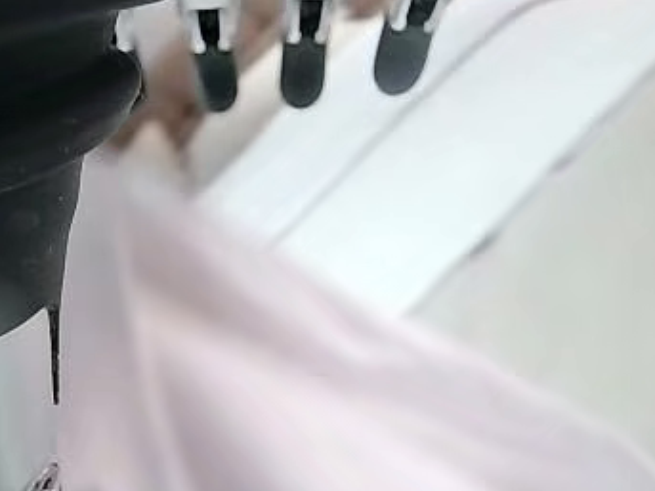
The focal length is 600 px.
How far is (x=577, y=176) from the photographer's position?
52.5 cm

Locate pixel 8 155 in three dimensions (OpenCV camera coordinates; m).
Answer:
(-0.027, -0.008, 0.048)

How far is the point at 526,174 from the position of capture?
0.572 metres

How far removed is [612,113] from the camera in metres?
0.558

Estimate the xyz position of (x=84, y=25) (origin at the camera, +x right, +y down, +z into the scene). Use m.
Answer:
(-0.023, -0.021, 0.054)

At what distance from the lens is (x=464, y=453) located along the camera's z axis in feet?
0.659

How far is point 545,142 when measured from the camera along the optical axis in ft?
1.939

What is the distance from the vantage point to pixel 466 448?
20.3cm

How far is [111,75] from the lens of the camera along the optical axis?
5.8 centimetres

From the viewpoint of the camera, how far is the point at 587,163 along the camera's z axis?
0.531m

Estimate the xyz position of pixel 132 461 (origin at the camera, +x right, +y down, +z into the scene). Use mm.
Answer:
(-49, 55, 148)

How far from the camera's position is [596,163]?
0.524 m
